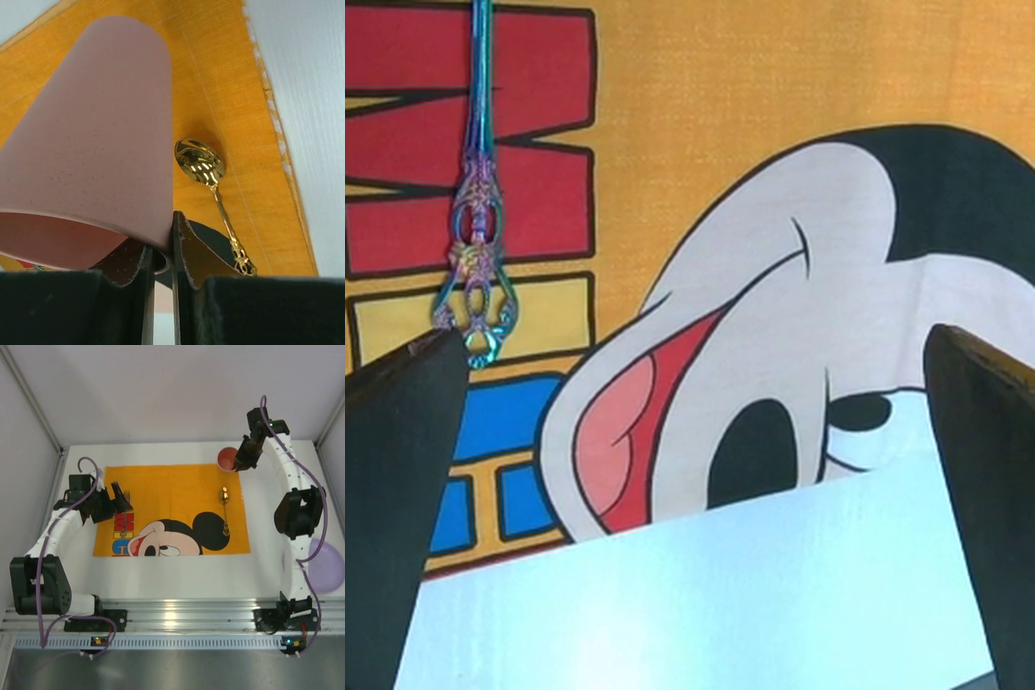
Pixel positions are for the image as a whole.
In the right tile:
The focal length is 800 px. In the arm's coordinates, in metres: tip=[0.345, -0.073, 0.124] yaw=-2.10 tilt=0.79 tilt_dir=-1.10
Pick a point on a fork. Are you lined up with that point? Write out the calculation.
Fork: pixel (478, 62)
Where the gripper would land if lowered vertically: (528, 241)
Gap right in the image ≈ -0.012 m
Gap up in the image ≈ 0.053 m
Image right, in the arm's axes = (cos(yaw), sin(yaw)) = (cos(-2.10), sin(-2.10)) = (-0.505, -0.863)
Image up, in the arm's axes = (-sin(yaw), cos(yaw)) = (0.863, -0.505)
Move = gap right × image right + gap up × image up = -0.012 × (-0.505, -0.863) + 0.053 × (0.863, -0.505) = (0.052, -0.016) m
Goal = tip + move = (0.345, -0.073) + (0.052, -0.016) = (0.397, -0.089) m
Distance to move = √(0.052² + (-0.016)²) = 0.054 m
Lined up (within 0.02 m)? 0.054 ≥ 0.02, so no
